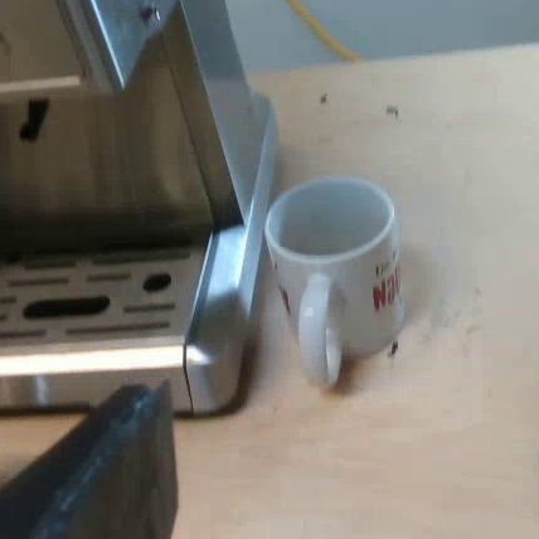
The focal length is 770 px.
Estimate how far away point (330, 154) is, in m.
0.696
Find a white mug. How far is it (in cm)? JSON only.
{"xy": [334, 262], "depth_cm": 45.1}
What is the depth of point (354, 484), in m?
0.444
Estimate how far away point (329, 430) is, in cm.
47.4
